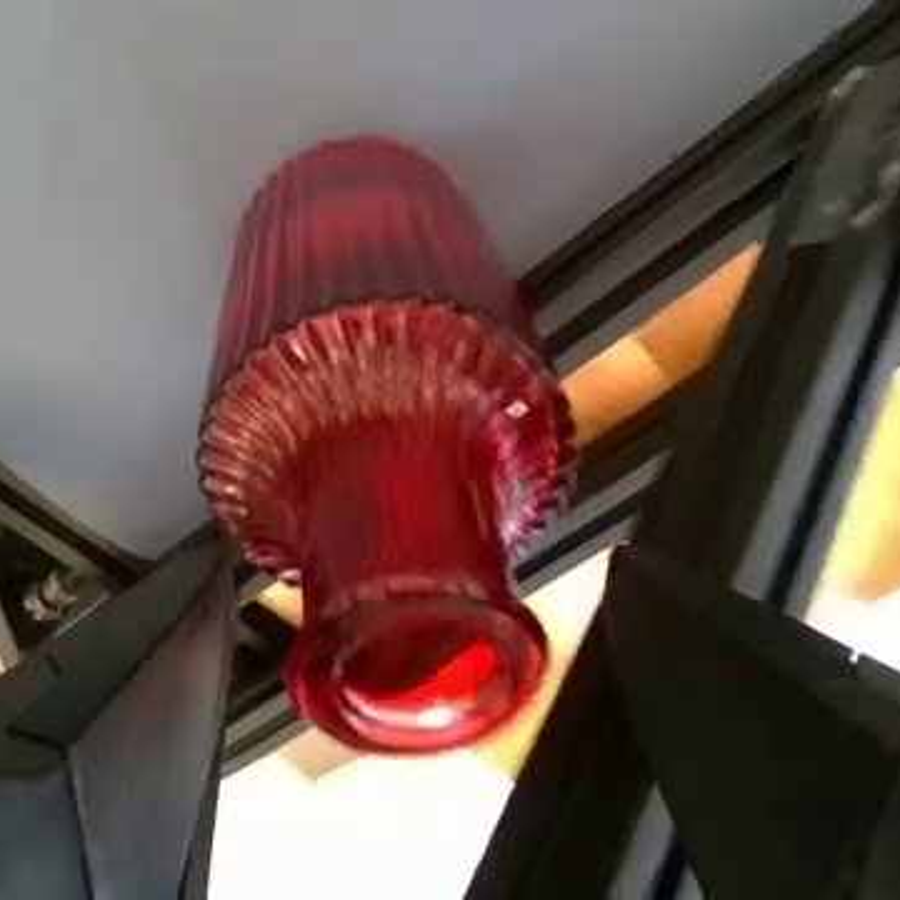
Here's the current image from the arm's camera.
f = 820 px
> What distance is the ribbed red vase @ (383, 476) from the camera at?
108 mm
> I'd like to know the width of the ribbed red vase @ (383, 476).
56 mm
